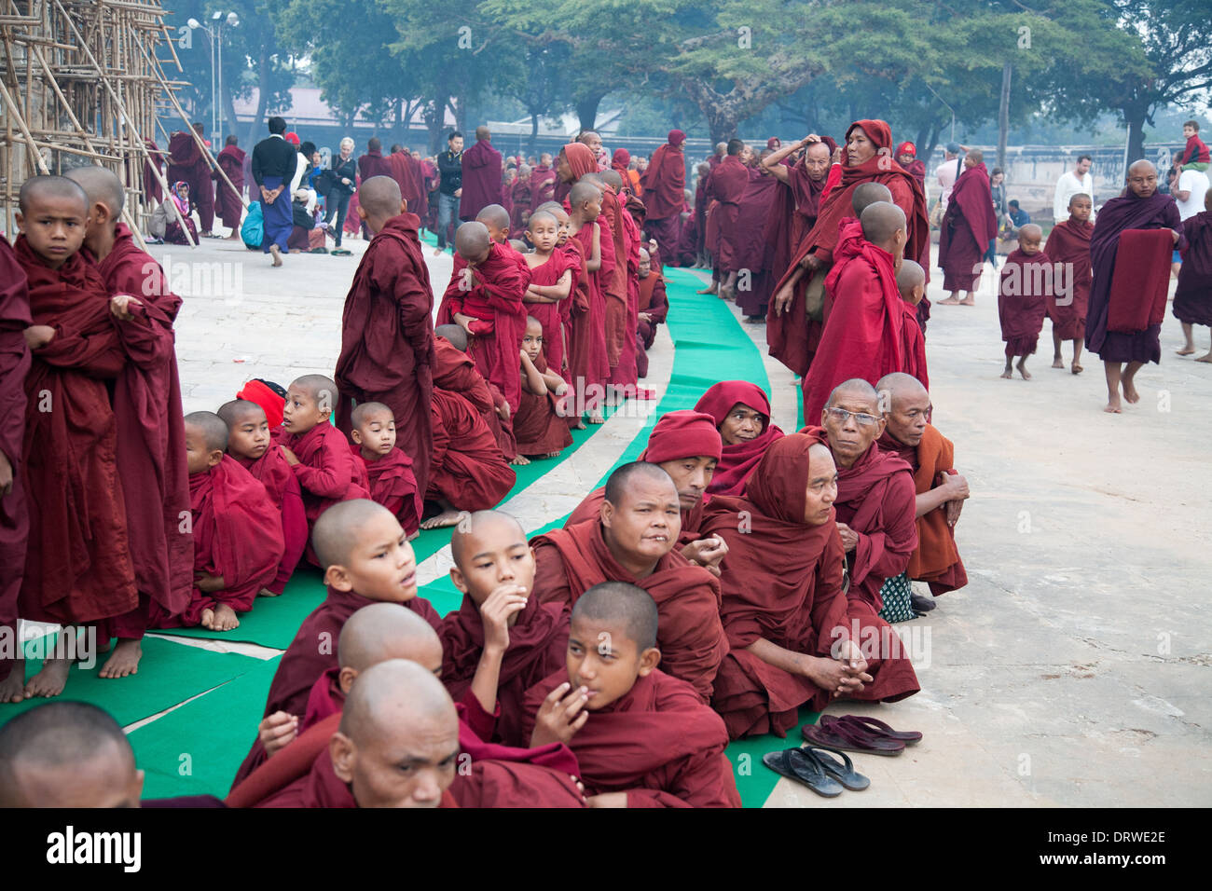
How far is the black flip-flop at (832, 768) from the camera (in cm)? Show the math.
Endpoints: (815, 746), (860, 791)
True size ~ 19.9 cm
Apparent size = sqrt((860 - 815)**2 + (791 - 746)**2) = 64 px
Focal length ~ 1170 px
Distance from the camera = focal length * true size / apparent size = 1170 * 19.9 / 64 = 363.8 cm
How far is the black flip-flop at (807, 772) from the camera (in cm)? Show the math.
Endpoints: (766, 753), (842, 792)
True size ~ 26.4 cm
Apparent size = sqrt((842 - 766)**2 + (792 - 753)**2) = 85 px
Distance from the camera = focal length * true size / apparent size = 1170 * 26.4 / 85 = 363.4 cm
